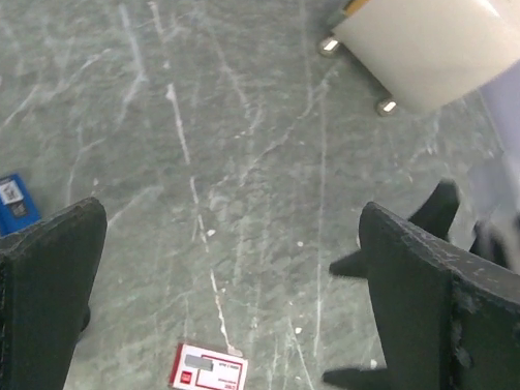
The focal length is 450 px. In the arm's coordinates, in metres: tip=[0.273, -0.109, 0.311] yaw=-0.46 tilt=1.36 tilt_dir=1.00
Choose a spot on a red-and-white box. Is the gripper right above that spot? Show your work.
Red-and-white box: pixel (208, 372)
Spot straight below the gripper: (81, 301)
Gap right in the image ≈ 0.124 m
Gap up in the image ≈ -0.057 m
Image right, in the arm's axes = (cos(yaw), sin(yaw)) = (cos(-0.46), sin(-0.46)) = (0.896, -0.444)
Image up, in the arm's axes = (-sin(yaw), cos(yaw)) = (0.444, 0.896)
Move = gap right × image right + gap up × image up = 0.124 × (0.896, -0.444) + (-0.057) × (0.444, 0.896) = (0.086, -0.106) m
Target = tip + move = (0.273, -0.109) + (0.086, -0.106) = (0.359, -0.215) m
Distance to move = √(0.086² + (-0.106)²) = 0.136 m
Lined up (within 0.02 m)? 0.136 ≥ 0.02, so no
